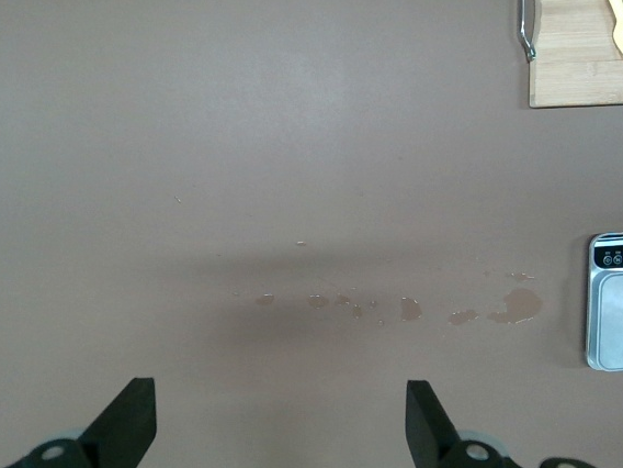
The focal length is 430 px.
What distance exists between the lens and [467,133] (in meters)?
0.575

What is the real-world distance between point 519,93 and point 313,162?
29.2 centimetres

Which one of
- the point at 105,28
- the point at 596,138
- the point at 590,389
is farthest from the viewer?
the point at 590,389

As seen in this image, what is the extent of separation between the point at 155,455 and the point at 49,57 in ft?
1.920

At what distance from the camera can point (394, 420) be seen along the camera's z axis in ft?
2.121

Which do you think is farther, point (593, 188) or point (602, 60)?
point (593, 188)

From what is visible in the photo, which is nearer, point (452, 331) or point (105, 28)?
point (105, 28)

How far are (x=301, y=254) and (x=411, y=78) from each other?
0.280 m

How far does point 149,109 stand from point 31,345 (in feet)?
1.258

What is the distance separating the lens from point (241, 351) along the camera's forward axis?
24.47 inches

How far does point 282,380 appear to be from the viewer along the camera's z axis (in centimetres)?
63.1

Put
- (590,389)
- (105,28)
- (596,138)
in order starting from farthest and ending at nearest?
(590,389), (596,138), (105,28)

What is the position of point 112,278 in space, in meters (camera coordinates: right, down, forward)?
(-0.282, 0.063, 0.599)

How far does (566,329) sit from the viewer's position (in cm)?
62.9

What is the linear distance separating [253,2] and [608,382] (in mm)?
748

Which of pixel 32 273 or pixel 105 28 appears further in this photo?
pixel 32 273

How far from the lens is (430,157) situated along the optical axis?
22.85 inches

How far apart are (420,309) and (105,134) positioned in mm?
500

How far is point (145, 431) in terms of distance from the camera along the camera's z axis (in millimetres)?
143

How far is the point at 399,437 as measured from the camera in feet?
2.138

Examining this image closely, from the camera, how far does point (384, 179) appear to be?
1.916 ft

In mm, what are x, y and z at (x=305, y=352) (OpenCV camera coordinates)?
(-9, 173, 624)

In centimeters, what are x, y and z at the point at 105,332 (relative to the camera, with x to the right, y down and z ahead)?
(-29.7, 14.2, 61.2)
